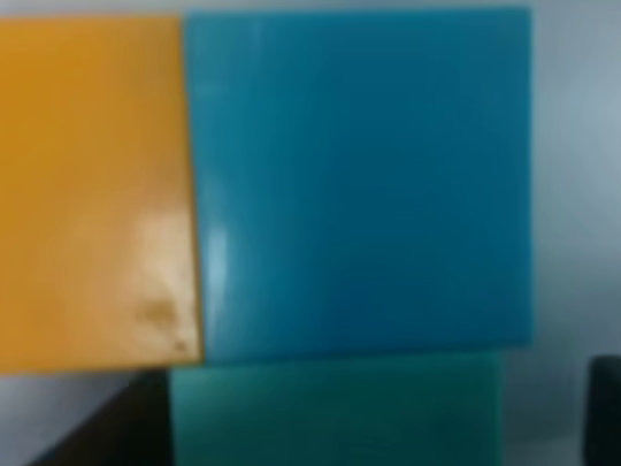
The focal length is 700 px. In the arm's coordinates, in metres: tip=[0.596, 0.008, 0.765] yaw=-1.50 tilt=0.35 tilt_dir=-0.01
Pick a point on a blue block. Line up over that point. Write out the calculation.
Blue block: pixel (361, 139)
Where the gripper would land: (366, 396)
Error right in the image ≈ -0.004 m
Error up in the image ≈ 0.041 m
Image right, in the arm's axes = (cos(yaw), sin(yaw)) = (cos(-1.50), sin(-1.50)) = (0.071, -0.997)
Image up, in the arm's axes = (-sin(yaw), cos(yaw)) = (0.997, 0.071)
Move = error right × image right + error up × image up = -0.004 × (0.071, -0.997) + 0.041 × (0.997, 0.071) = (0.041, 0.007) m
Target = tip + move = (0.596, 0.008) + (0.041, 0.007) = (0.637, 0.015) m
Length of the move = √(0.041² + 0.007²) = 0.042 m
Lined up to begin with (within 0.02 m)? 0.042 ≥ 0.02, so no
